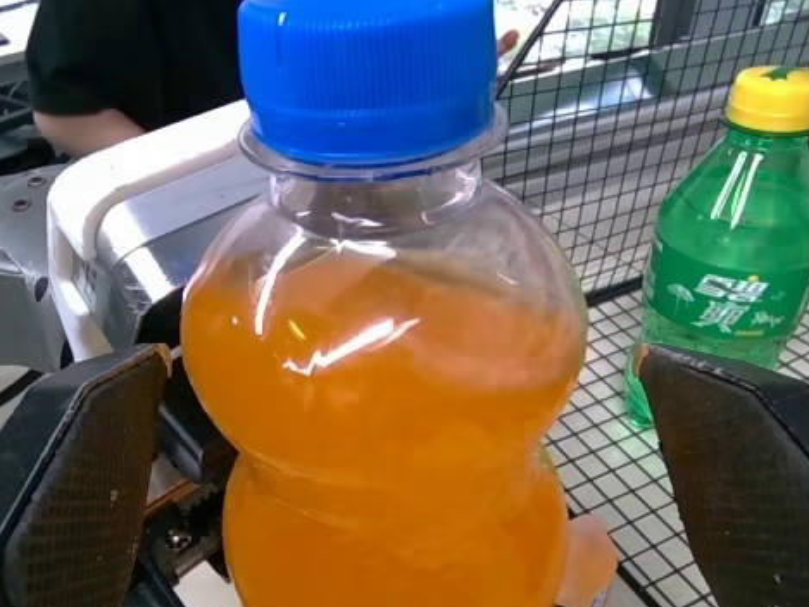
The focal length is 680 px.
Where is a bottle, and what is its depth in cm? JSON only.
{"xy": [385, 416], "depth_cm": 8.0}
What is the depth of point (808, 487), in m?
0.065
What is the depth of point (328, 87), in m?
0.065
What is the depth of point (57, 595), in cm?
6.4
